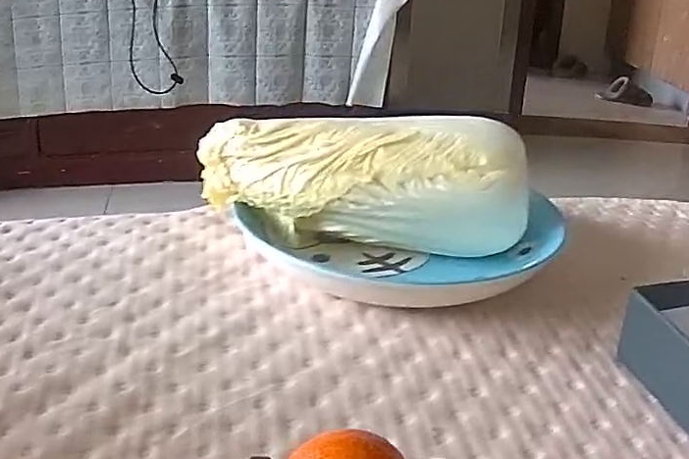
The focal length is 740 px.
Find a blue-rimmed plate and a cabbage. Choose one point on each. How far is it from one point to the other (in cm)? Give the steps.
Blue-rimmed plate: at (343, 278), depth: about 37.4 cm
Cabbage: at (430, 184), depth: about 41.1 cm
Difference in the image plane: about 7.3 cm
Depth difference = 41.1 - 37.4 = 3.7 cm
Total distance = sqrt(difference in the image plane^2 + depth difference^2) = sqrt(7.3^2 + 3.7^2) = 8.2 cm
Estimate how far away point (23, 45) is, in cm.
153.3
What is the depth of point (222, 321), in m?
0.383
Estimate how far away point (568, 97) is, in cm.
289.8
